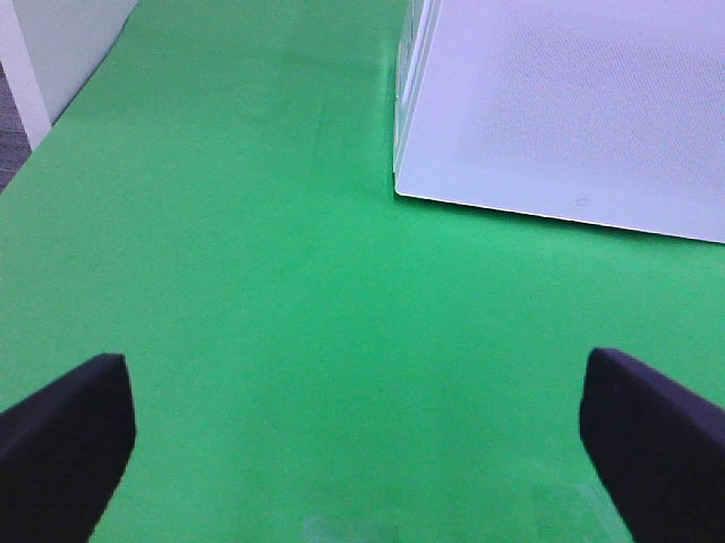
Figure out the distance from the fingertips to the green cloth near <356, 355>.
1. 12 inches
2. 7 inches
1
